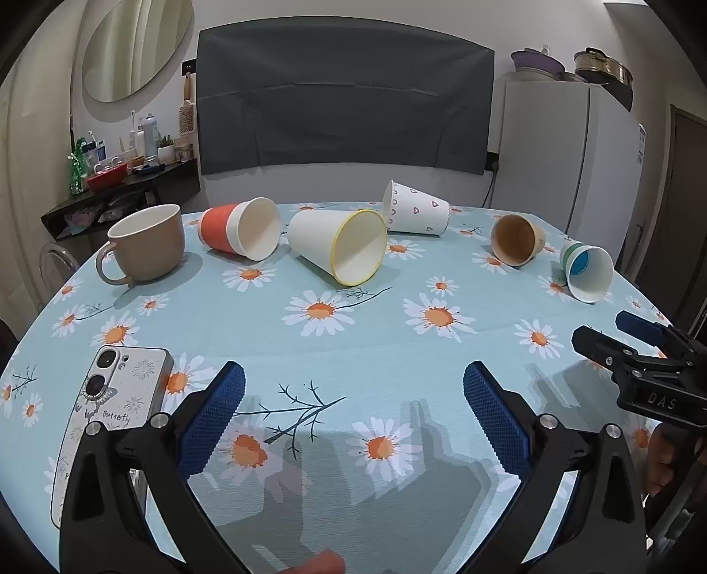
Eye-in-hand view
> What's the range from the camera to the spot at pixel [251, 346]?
19.5 centimetres
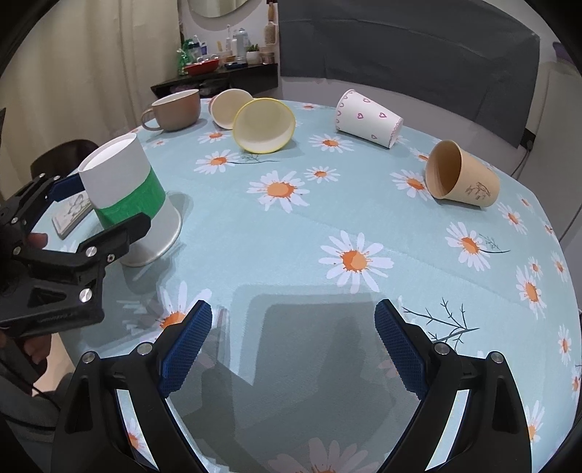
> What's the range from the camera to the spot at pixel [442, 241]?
17.6 centimetres
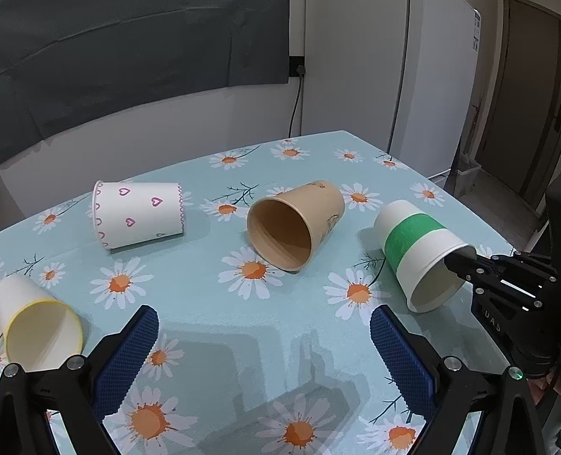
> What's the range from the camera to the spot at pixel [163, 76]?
69.2 centimetres
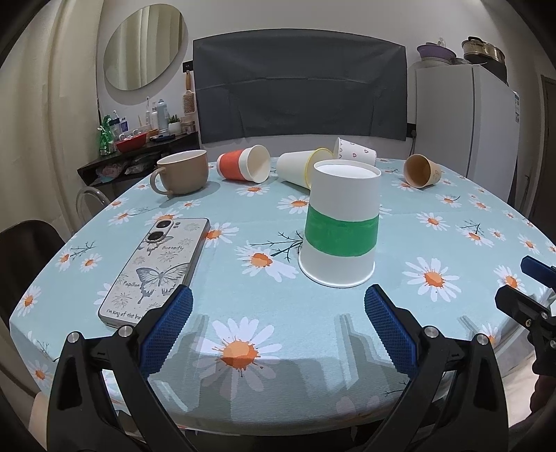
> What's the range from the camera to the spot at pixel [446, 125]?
73.3 centimetres
